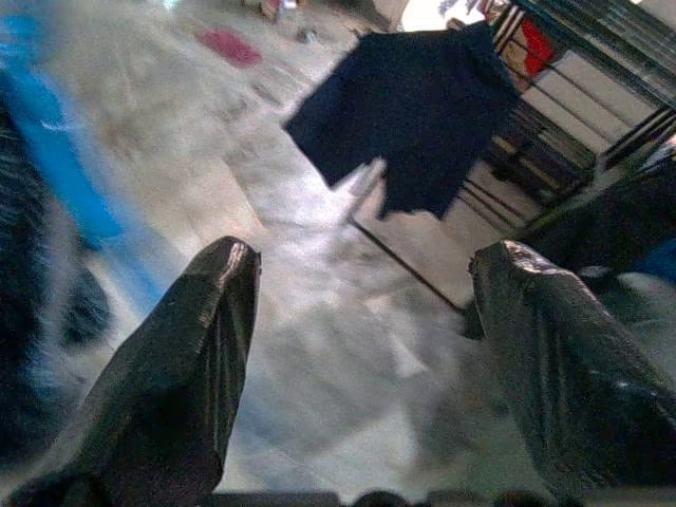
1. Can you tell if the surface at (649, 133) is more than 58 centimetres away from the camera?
yes
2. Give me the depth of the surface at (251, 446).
84.1 centimetres
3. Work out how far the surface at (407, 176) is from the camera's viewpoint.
89.9 centimetres
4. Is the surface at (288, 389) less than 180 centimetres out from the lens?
yes
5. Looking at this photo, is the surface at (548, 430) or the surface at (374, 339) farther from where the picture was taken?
the surface at (374, 339)
